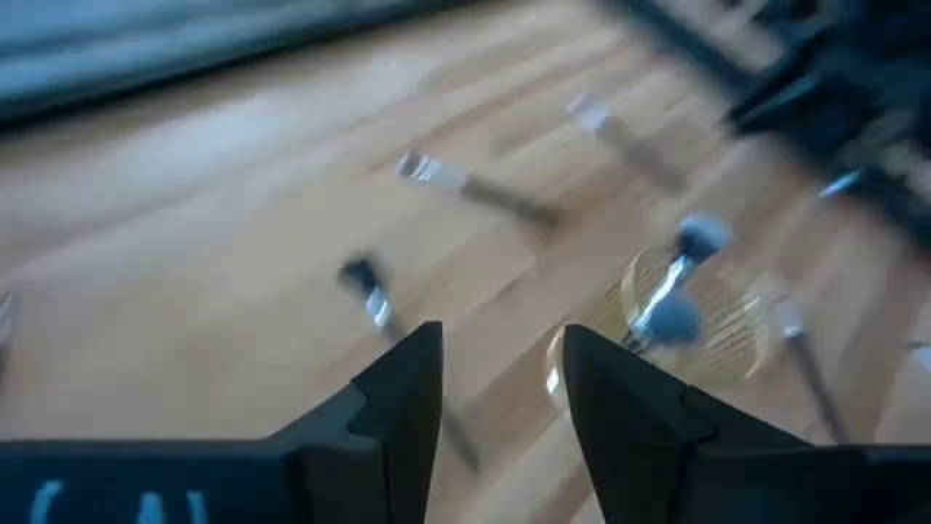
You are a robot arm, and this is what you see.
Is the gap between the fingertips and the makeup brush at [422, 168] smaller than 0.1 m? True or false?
false
